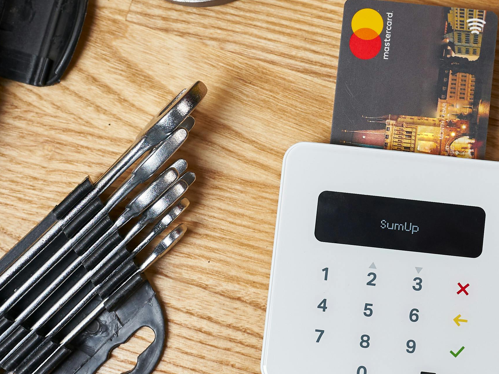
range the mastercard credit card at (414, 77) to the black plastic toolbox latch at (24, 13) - 135 mm
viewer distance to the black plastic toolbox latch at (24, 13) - 311 mm
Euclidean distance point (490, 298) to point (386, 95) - 77 mm
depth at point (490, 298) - 302 mm
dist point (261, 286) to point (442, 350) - 65 mm
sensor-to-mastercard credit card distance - 310 mm
